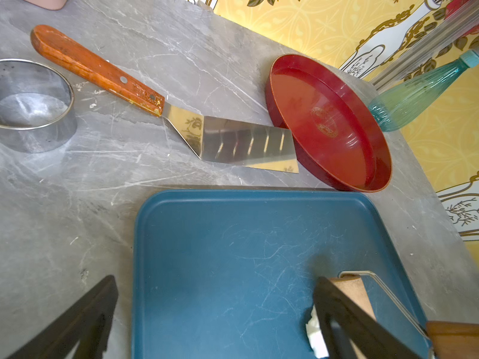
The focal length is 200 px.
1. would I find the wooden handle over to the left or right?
left
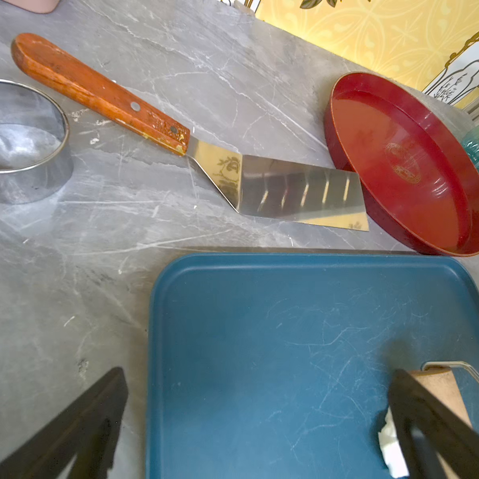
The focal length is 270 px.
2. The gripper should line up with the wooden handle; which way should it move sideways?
left
